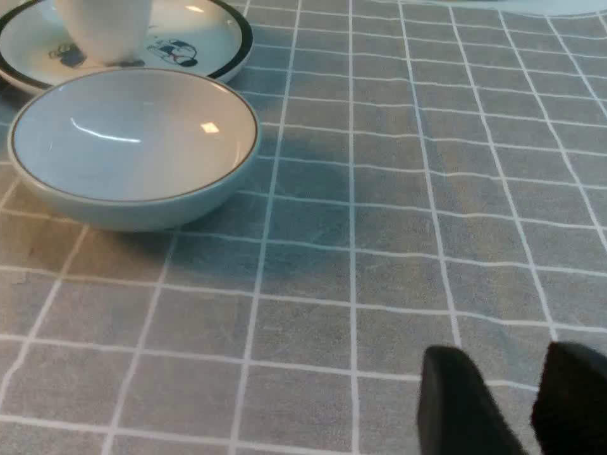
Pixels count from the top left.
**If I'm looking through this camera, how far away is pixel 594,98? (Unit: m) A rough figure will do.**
approx. 0.45 m

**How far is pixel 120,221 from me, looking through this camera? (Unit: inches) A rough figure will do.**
approx. 11 in

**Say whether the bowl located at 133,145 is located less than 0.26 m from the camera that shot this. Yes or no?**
no

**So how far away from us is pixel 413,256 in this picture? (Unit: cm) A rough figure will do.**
approx. 31 cm

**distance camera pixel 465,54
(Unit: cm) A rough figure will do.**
approx. 49 cm

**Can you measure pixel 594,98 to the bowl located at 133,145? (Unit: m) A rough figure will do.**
approx. 0.35 m

